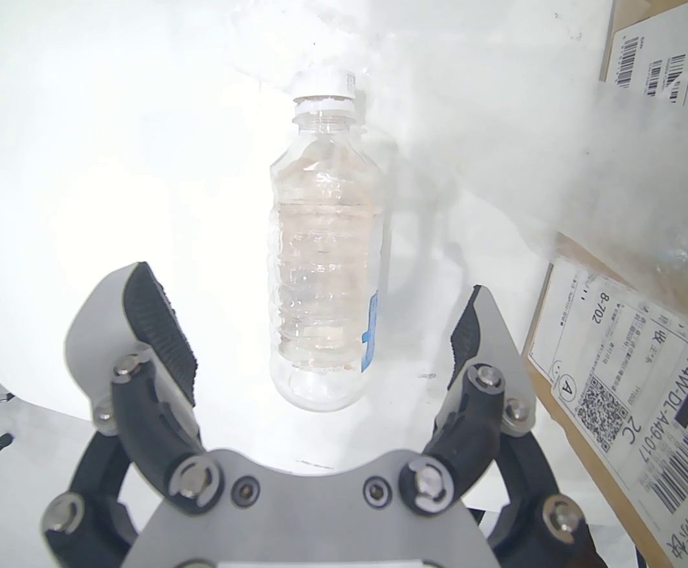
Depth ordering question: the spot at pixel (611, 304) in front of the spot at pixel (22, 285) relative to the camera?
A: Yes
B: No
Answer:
A
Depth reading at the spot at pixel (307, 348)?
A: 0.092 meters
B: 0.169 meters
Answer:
B
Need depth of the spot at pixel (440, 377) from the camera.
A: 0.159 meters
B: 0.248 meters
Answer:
B
